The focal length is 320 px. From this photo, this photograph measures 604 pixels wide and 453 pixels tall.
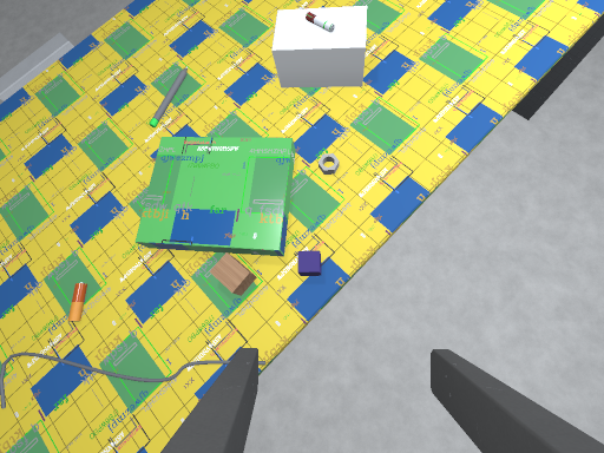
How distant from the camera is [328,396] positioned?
3.906ft

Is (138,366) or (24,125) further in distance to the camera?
(24,125)

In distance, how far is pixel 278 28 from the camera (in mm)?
455

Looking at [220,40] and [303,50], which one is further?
[220,40]

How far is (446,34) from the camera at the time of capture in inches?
19.96

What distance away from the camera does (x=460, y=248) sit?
1297 millimetres

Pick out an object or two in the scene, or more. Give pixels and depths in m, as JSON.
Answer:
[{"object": "block", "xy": [309, 263], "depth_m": 0.393}, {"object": "battery", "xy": [78, 302], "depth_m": 0.431}, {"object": "box", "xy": [220, 195], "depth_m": 0.430}, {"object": "nut", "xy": [328, 158], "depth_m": 0.456}]

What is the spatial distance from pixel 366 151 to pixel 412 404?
106.3 centimetres

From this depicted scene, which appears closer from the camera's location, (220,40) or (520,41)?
(520,41)

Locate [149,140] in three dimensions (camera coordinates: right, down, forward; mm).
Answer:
(-246, -138, 514)

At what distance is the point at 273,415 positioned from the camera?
46.99 inches

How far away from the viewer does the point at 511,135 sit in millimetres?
1421

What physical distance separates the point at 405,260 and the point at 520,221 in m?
0.495

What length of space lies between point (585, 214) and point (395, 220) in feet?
4.349

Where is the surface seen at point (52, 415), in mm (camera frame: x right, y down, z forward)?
(-314, 238, 401)

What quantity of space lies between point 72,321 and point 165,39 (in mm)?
495

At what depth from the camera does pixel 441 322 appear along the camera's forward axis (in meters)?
1.221

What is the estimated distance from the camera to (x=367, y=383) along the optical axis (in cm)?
118.8
